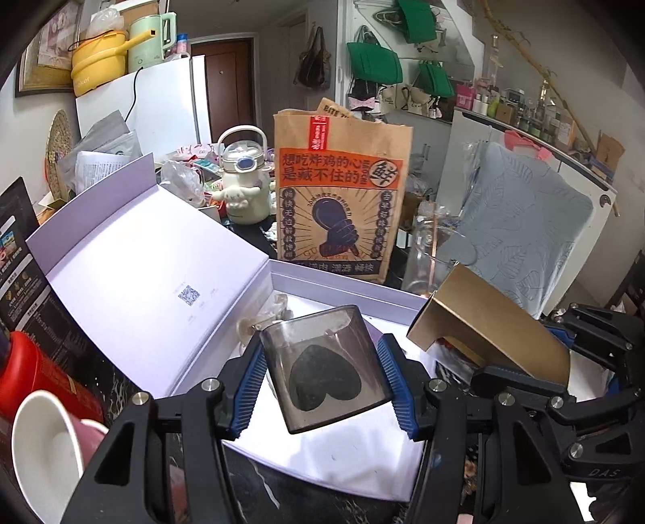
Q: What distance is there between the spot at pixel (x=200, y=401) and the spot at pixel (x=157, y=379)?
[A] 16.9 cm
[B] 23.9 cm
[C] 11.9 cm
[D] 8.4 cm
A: A
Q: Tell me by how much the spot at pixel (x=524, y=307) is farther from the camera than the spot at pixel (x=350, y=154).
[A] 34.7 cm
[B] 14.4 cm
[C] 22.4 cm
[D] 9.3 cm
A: A
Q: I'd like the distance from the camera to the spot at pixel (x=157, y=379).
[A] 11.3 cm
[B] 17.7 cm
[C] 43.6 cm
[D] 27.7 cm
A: B
